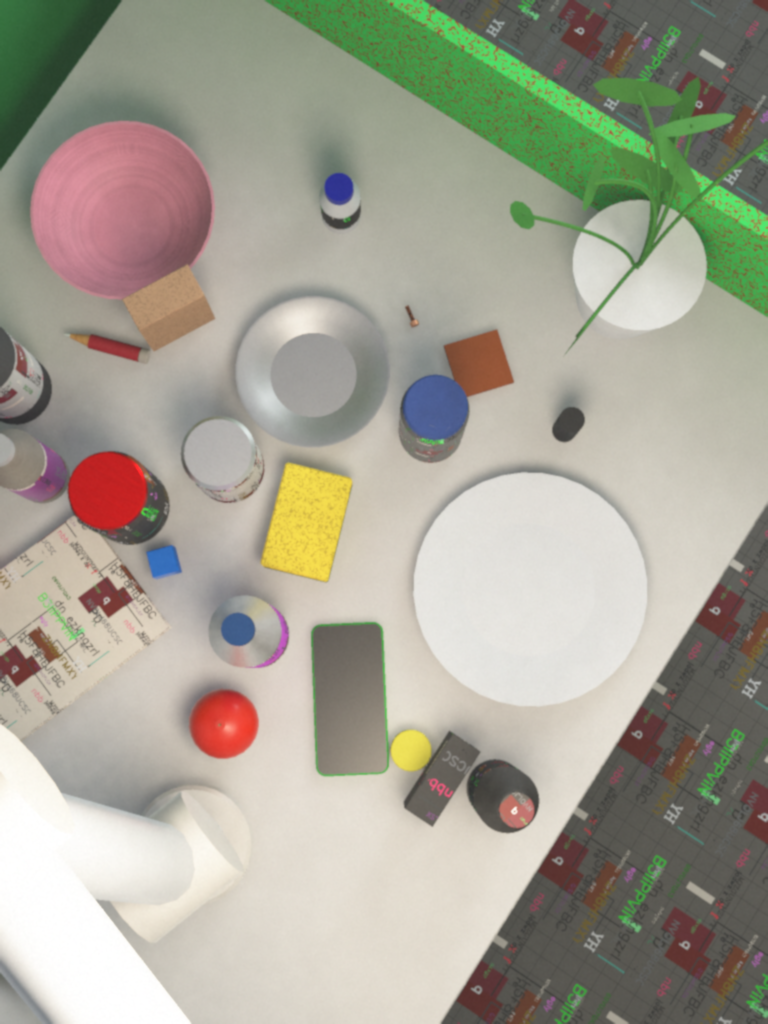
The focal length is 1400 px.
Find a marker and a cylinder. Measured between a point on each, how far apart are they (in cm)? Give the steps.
Marker: at (112, 347), depth ≈ 147.8 cm
Cylinder: at (411, 750), depth ≈ 142.4 cm
Offset in the image plane ≈ 52.2 cm
Depth offset = 147.8 - 142.4 = 5.4 cm
Total distance = √(offset in the image plane² + depth offset²) = √(52.2² + 5.4²) = 52.5 cm
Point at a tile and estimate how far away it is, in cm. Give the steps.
Pixel: (479, 363)
Opposite edges: (470, 337), (486, 390)
Span in pixels = √((486 - 470)² + (390 - 337)²) = 55 px
Actual span ≈ 6.0 cm
Distance from the camera = focal length × actual span / span in pixels = 1400 × 6.0 / 55 = 152.7 cm
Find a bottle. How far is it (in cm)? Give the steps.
Pixel: (340, 203)
Opposite edges: (320, 205), (360, 201)
Span in pixels = √((360 - 320)² + (205 - 201)²) = 40 px
Actual span ≈ 4.2 cm
Distance from the camera = focal length × actual span / span in pixels = 1400 × 4.2 / 40 = 147.0 cm
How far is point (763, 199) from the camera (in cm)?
235.8
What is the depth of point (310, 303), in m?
1.480
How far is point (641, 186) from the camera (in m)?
1.142
